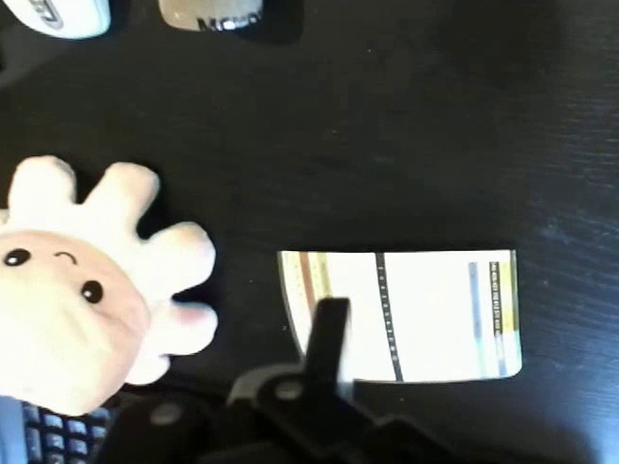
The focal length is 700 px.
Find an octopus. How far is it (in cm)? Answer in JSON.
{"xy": [52, 320], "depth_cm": 38.6}
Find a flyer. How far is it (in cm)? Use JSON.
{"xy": [433, 314], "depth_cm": 43.8}
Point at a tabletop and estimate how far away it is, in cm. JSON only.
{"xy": [446, 102], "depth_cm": 38.1}
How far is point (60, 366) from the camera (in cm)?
39.2
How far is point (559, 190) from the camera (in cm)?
39.5
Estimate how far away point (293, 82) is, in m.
0.39
